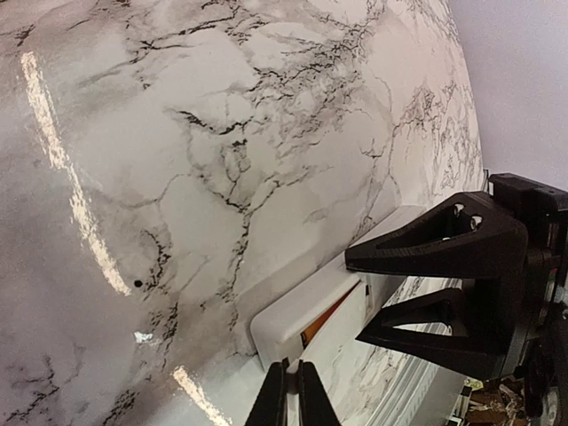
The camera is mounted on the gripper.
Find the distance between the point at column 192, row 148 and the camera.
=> 3.8 in
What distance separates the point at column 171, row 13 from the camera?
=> 3.3 in
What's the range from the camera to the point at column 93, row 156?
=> 2.8 in
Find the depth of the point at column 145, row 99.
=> 3.2 in
